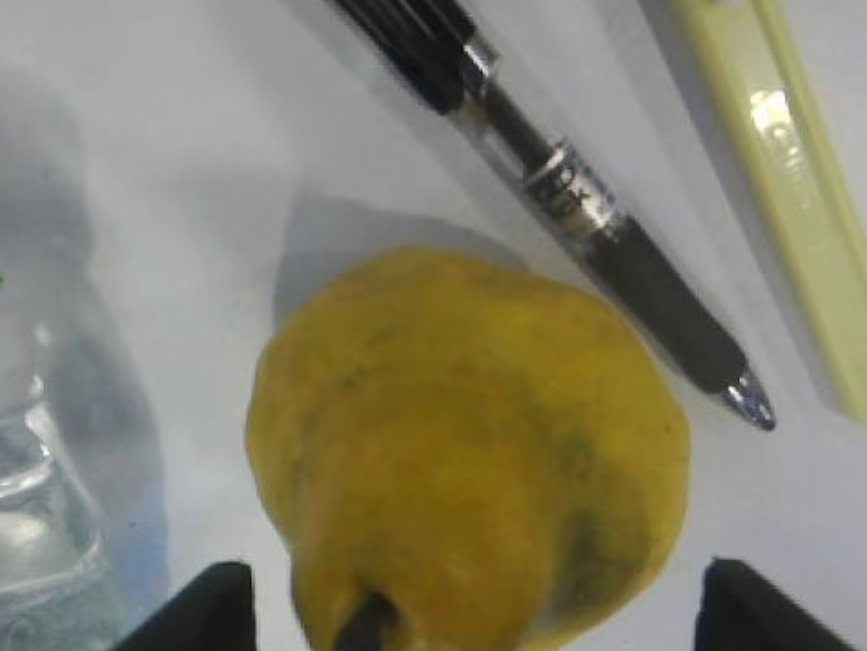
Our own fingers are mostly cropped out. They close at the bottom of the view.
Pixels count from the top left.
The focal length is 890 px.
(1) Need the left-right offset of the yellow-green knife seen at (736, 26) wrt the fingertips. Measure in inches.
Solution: 1.7 in to the right
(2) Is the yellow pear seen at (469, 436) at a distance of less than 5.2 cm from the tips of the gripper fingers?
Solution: Yes
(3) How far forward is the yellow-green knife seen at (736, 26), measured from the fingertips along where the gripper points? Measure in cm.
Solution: 5.7 cm
